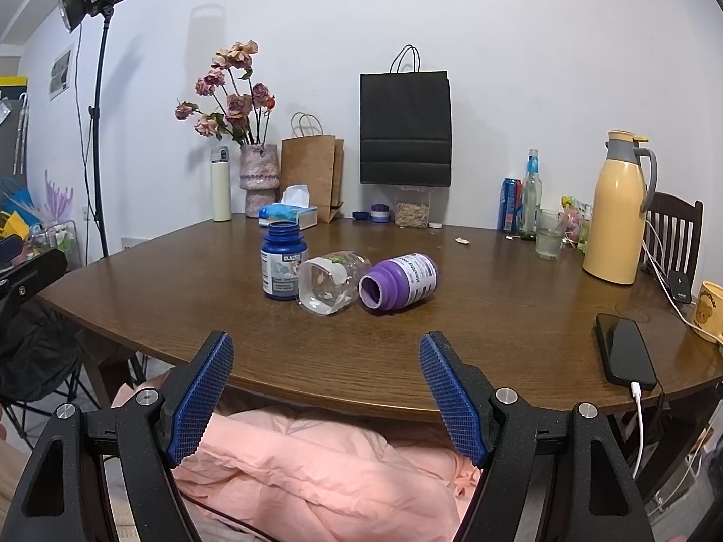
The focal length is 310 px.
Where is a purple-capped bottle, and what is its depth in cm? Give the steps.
Location: (397, 282)
Endpoints: (392, 258), (404, 306)
Size in pixels = sqrt((404 - 392)**2 + (306 - 258)**2) = 49 px
Physical size ~ 6.1 cm
Depth = focal length * physical size / size in pixels = 310 * 6.1 / 49 = 38.6 cm
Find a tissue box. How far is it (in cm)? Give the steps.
Location: (274, 211)
Endpoints: (259, 213), (317, 219)
Size in pixels = sqrt((317 - 259)**2 + (219 - 213)**2) = 58 px
Physical size ~ 16.2 cm
Depth = focal length * physical size / size in pixels = 310 * 16.2 / 58 = 86.6 cm
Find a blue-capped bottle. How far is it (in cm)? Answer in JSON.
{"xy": [532, 186], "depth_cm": 77.1}
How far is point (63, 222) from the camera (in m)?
1.56
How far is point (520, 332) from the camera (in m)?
0.31
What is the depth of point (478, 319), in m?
0.35
